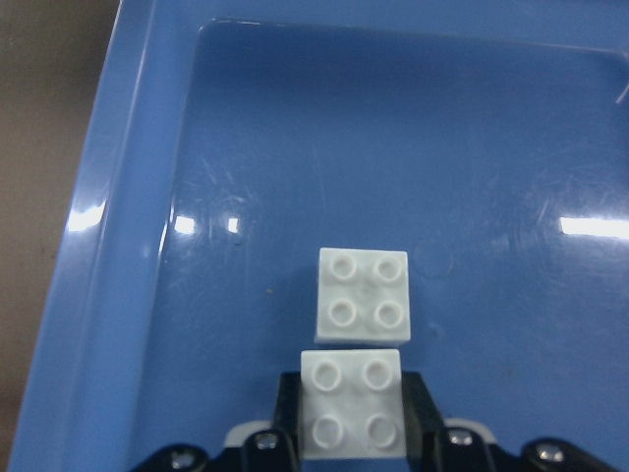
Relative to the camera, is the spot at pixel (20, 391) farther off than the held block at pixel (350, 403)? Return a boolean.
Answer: true
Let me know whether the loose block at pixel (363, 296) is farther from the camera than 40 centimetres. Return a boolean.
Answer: false
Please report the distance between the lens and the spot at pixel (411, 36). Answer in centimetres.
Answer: 22.0 centimetres
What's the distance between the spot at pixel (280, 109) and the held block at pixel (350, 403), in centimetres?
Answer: 12.8 centimetres
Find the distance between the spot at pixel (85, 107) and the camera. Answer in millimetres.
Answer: 199 millimetres
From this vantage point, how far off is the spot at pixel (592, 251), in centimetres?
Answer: 18.8 centimetres
